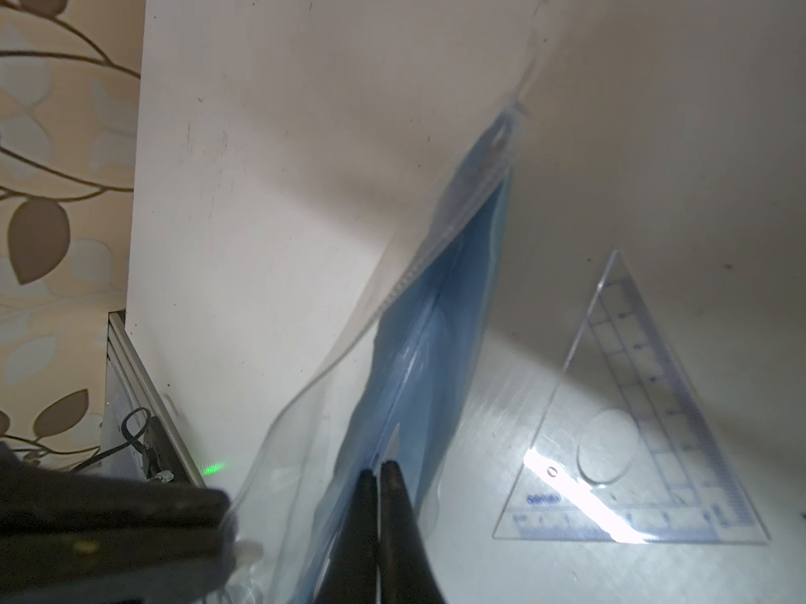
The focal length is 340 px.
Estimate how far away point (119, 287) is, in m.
0.540
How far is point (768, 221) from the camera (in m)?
0.085
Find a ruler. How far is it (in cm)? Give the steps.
Location: (627, 474)
Edges: (630, 542), (638, 288)
Apparent size = √((638 − 630)² + (542 − 288)²) = 254 px
Physical size ≈ 7.7 cm
Distance from the camera = focal length × physical size / apparent size = 340 × 7.7 / 254 = 10.3 cm
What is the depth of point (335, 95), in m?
0.184
